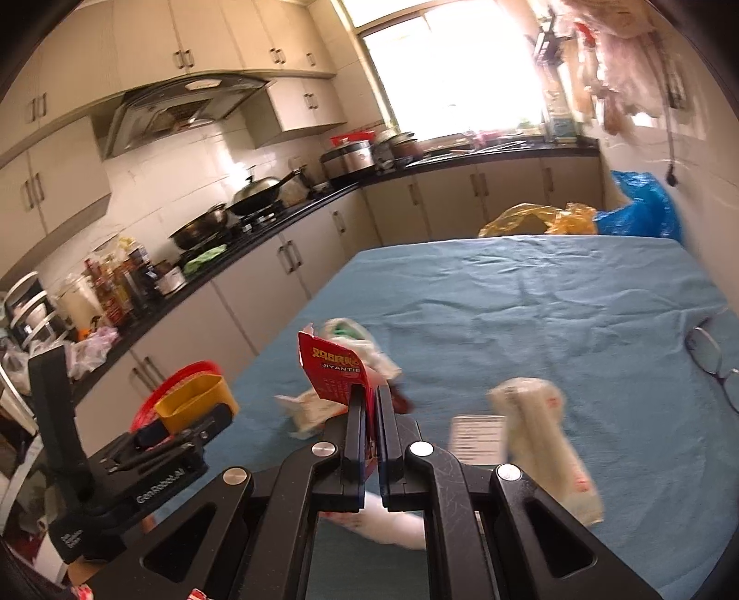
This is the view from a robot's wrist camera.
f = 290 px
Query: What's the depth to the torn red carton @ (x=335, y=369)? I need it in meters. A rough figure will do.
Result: Roughly 0.13m from the viewpoint.
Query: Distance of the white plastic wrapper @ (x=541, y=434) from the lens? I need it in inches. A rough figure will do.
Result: Estimated at 6in.
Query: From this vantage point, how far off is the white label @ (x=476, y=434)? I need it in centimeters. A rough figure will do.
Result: Depth: 16cm.
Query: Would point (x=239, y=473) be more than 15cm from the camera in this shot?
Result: Nope
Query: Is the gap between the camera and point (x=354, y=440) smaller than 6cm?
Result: Nope
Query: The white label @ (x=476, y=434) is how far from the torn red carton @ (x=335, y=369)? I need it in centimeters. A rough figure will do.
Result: It's about 11cm.
